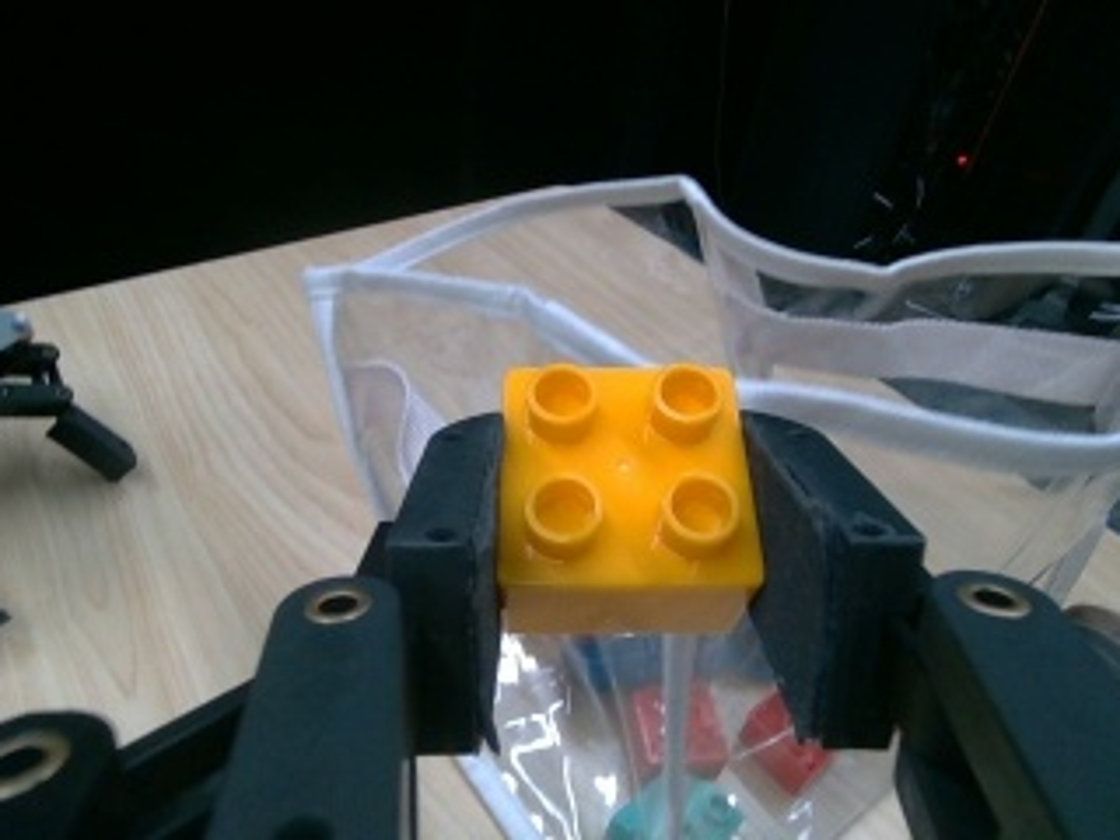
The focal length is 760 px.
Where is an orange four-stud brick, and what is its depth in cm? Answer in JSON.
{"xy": [624, 502], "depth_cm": 9.7}
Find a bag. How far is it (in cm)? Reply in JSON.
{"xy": [943, 351], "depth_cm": 30.0}
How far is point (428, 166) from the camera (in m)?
1.52
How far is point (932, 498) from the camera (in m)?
0.43
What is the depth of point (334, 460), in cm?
41.4
